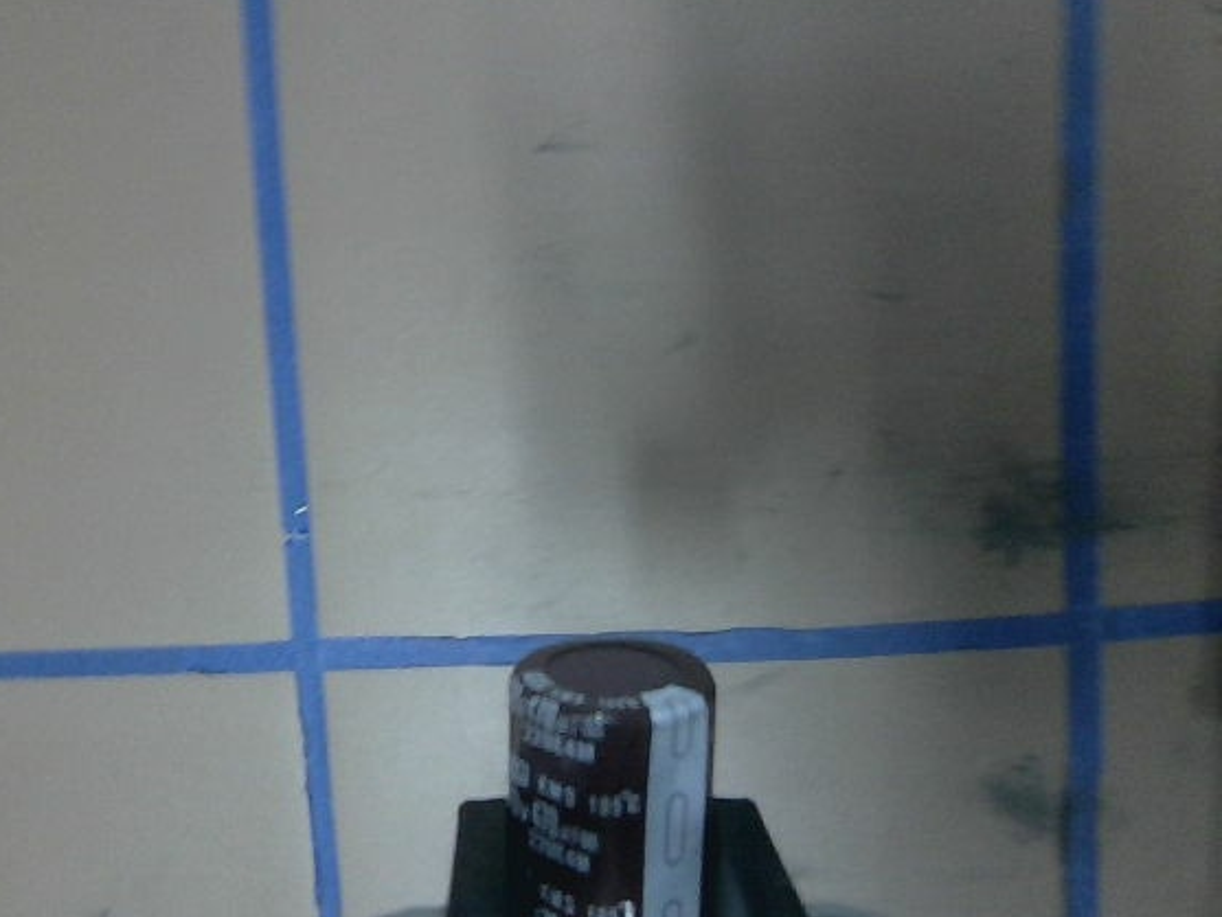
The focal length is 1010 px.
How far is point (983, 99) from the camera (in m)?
0.28
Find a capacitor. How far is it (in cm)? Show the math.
Position in the image: (611, 716)
Opposite edges: (507, 830), (703, 833)
Apparent size = √((703 - 507)² + (833 - 830)²) = 196 px
Real size ≈ 2.9 cm
Depth = focal length · real size / apparent size = 1010 · 2.9 / 196 = 14.9 cm
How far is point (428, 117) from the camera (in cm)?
30.0
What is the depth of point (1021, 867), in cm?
30.6
